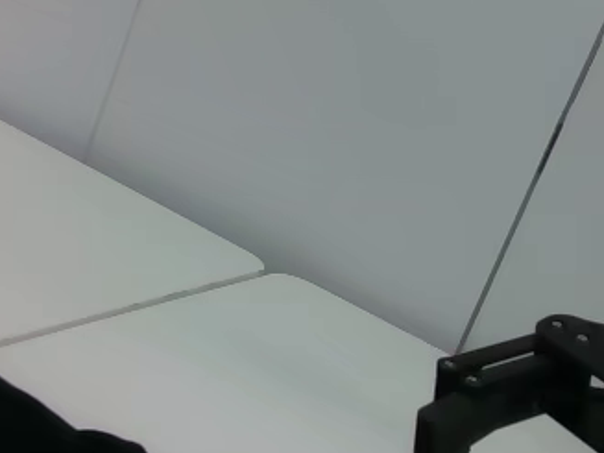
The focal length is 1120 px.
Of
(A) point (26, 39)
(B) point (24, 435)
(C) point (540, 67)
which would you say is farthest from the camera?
(A) point (26, 39)

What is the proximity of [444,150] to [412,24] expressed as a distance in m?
0.102

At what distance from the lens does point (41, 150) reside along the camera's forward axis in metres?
0.977

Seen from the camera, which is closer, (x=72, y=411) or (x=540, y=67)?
(x=72, y=411)

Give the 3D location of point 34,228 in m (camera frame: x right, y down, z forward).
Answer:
(-0.188, 0.001, 0.789)

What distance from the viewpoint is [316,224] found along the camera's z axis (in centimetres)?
93.5

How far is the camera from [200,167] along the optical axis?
3.176ft

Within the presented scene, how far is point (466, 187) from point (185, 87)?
258mm

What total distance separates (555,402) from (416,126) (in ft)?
1.824

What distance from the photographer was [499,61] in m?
0.861

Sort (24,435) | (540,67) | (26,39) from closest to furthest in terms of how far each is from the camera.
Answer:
1. (24,435)
2. (540,67)
3. (26,39)

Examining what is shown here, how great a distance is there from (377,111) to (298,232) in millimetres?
123

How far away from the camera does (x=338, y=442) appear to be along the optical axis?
65.0cm

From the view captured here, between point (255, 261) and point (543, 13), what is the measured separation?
29.7 centimetres

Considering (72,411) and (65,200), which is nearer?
(72,411)

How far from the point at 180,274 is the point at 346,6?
0.260m

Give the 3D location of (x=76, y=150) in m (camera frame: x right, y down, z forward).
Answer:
(-0.203, -0.068, 1.011)

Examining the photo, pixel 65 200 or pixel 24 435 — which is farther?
pixel 65 200

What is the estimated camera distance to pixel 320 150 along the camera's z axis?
925 mm

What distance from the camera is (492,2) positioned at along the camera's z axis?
0.857 meters

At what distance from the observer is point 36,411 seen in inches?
20.68

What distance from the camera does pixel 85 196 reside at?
906mm

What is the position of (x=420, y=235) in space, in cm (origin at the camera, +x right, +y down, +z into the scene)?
(9.5, 0.7, 90.3)
